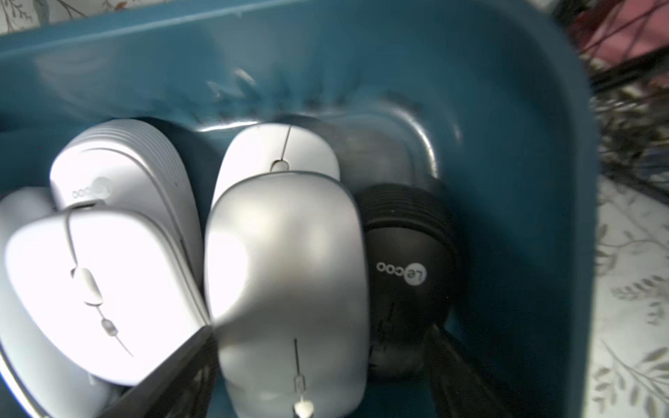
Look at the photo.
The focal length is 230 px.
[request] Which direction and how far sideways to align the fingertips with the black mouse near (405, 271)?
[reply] right: 3cm
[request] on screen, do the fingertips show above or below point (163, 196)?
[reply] below
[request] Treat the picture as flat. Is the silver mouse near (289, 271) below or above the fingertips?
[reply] above
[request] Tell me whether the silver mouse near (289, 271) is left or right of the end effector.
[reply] left
